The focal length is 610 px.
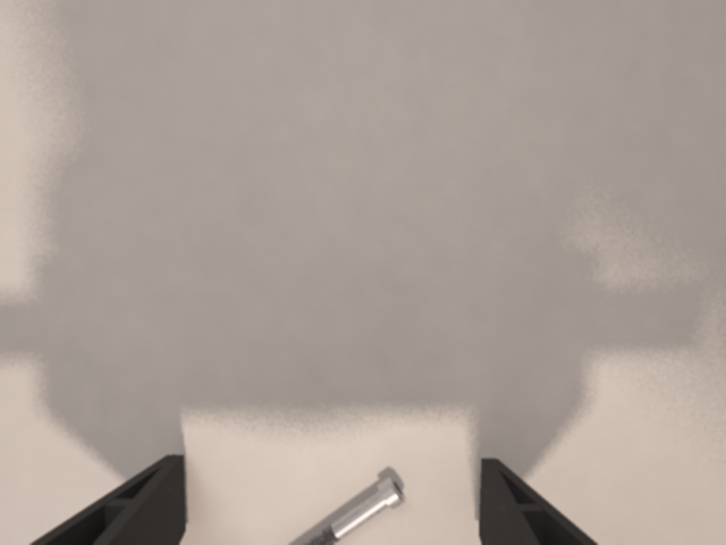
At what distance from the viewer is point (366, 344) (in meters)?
0.098

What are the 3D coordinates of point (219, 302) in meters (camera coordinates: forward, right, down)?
(0.096, -0.023, 0.005)

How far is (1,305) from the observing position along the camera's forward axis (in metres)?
0.096

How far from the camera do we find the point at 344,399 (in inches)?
3.89

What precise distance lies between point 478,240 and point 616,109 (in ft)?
0.095

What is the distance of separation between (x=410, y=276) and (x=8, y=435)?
0.230 ft

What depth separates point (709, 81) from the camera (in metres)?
0.093

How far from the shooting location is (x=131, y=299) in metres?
0.096

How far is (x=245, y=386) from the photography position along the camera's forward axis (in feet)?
0.322

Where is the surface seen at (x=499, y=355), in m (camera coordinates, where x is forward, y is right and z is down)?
(0.098, 0.022, 0.013)

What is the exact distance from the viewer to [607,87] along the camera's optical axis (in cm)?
9.3

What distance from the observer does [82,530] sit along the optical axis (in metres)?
0.076

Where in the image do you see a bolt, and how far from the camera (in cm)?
(362, 513), 9.8 cm
